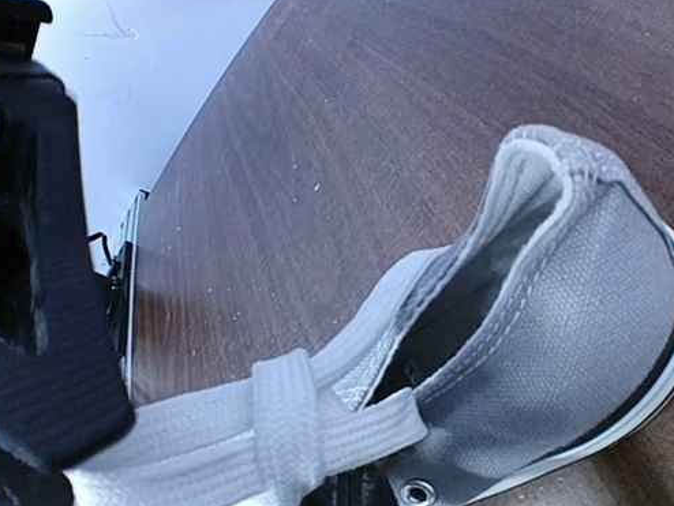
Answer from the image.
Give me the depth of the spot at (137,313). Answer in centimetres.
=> 48.1
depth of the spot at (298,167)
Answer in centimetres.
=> 29.8
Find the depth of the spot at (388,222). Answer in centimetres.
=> 21.0
